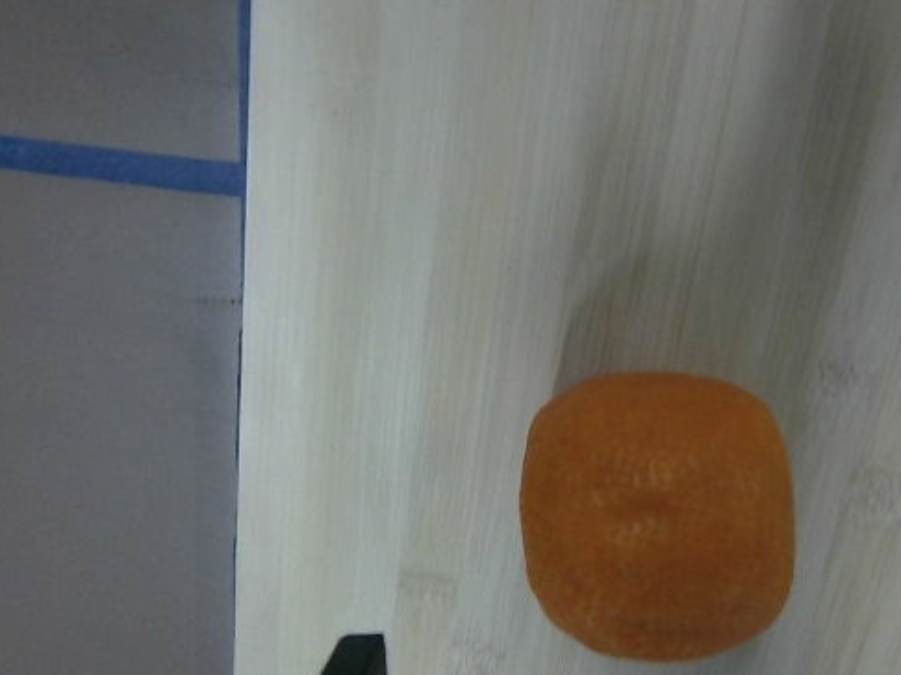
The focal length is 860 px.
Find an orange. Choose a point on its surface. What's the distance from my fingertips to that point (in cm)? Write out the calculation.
Where the fingertips would meet: pixel (640, 656), depth ≈ 16.0 cm
Orange: pixel (657, 520), depth ≈ 19.7 cm
Ahead = object depth - fingertip depth = 19.7 - 16.0 = 3.7 cm
Right of the fingertips ≈ 0.7 cm
Down from the fingertips ≈ -1.8 cm
Distance = sqrt(ahead^2 + right^2 + down^2) = sqrt(3.7^2 + 0.7^2 + (-1.8)^2) = 4.2 cm
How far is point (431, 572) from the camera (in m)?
0.28
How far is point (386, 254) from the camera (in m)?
0.24
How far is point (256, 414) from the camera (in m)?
0.26
